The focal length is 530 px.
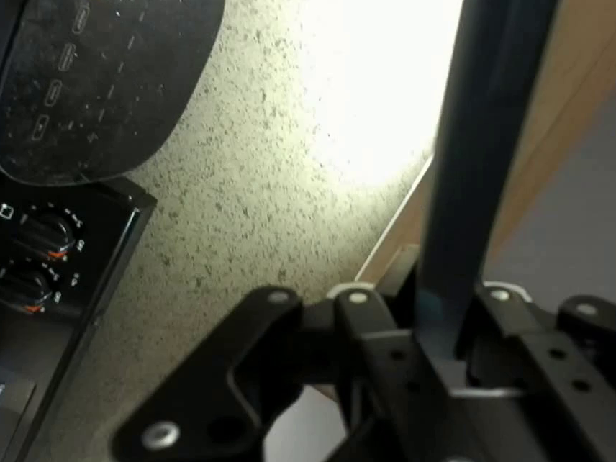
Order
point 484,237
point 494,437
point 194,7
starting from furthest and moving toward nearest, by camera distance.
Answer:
1. point 194,7
2. point 484,237
3. point 494,437

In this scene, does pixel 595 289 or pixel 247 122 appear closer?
pixel 595 289

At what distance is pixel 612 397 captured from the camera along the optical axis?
8.6 centimetres

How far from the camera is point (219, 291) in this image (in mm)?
716

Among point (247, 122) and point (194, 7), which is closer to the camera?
point (194, 7)

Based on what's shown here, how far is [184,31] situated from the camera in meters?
0.563

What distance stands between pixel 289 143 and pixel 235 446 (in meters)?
0.593

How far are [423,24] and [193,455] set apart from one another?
0.625 meters

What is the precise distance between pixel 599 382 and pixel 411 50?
0.595 metres

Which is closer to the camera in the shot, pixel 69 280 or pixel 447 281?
pixel 447 281

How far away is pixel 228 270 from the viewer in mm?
708

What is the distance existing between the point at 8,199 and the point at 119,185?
0.114 metres

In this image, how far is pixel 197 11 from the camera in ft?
1.848

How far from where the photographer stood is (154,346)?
2.458 feet

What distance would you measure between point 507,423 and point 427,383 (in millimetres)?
15

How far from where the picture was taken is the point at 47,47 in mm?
413

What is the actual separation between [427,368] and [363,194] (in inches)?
22.78

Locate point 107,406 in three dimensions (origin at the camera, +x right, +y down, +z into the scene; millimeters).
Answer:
(-289, 255, 781)

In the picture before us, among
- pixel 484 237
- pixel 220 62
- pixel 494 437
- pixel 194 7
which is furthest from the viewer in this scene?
pixel 220 62

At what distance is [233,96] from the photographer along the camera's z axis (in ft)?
2.166

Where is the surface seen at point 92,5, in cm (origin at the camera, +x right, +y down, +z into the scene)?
(-17.1, -18.0, 42.6)

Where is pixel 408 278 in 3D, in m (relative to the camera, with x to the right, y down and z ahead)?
(0.026, 0.012, 0.138)

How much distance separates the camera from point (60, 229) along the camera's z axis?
59.3 cm
